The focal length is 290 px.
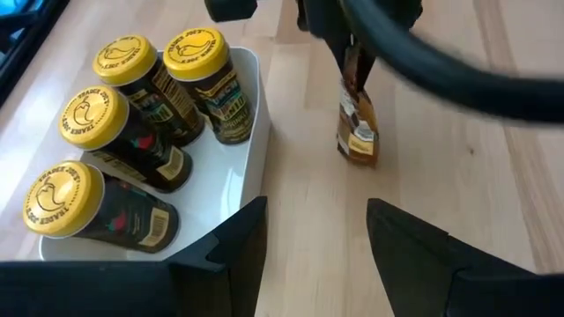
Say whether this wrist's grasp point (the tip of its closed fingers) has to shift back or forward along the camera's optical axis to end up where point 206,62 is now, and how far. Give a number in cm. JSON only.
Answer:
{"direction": "forward", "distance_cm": 9.4}

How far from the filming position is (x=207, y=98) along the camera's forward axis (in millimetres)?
229

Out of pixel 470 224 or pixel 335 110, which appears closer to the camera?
pixel 470 224

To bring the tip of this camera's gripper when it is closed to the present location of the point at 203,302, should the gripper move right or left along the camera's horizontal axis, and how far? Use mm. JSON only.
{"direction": "left", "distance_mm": 24}

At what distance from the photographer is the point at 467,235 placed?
22.8cm

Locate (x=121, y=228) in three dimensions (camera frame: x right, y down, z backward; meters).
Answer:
(-0.117, 0.048, -0.204)

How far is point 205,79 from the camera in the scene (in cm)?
21.1

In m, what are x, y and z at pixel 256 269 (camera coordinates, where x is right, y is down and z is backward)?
(-0.008, 0.032, -0.083)

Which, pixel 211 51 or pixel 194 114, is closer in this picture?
pixel 211 51

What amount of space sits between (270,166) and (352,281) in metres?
0.127

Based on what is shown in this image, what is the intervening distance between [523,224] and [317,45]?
0.886 feet

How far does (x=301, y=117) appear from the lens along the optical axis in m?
0.303

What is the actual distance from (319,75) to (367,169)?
0.126 metres

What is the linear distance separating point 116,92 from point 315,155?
177 mm

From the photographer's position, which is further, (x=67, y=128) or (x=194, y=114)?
(x=194, y=114)

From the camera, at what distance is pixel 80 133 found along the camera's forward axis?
0.193 meters

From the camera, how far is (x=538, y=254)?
215 millimetres

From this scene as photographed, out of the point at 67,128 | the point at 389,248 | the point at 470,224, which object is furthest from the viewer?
the point at 470,224

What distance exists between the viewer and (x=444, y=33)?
32.0cm

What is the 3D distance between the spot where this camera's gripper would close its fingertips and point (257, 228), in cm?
3.2

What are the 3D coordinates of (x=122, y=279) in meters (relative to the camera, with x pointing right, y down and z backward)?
(-0.020, 0.015, -0.035)

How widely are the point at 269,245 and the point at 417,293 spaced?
0.191 m

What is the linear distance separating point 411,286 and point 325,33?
0.515ft

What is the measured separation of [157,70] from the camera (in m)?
0.234

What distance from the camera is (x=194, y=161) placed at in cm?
29.7

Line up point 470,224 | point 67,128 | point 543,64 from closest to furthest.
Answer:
point 67,128 < point 470,224 < point 543,64

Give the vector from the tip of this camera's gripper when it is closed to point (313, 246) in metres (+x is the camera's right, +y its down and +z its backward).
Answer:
(0.015, 0.054, -0.136)
